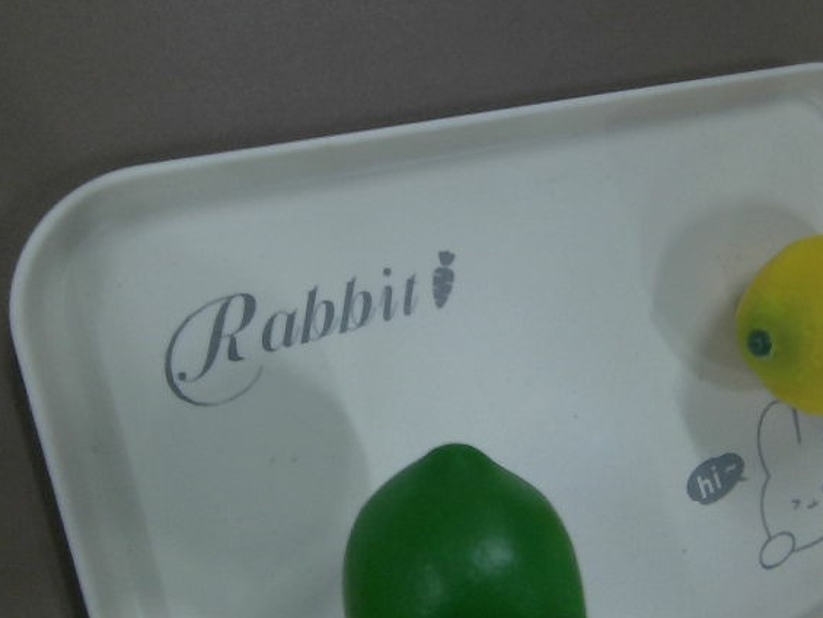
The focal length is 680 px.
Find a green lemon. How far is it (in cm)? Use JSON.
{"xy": [461, 547], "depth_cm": 12.8}
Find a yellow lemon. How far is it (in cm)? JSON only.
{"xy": [822, 327], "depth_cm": 20.8}
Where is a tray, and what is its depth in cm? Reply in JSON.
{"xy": [533, 233], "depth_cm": 21.8}
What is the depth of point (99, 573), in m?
0.162
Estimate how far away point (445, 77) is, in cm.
20.8
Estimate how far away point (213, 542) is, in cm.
18.0
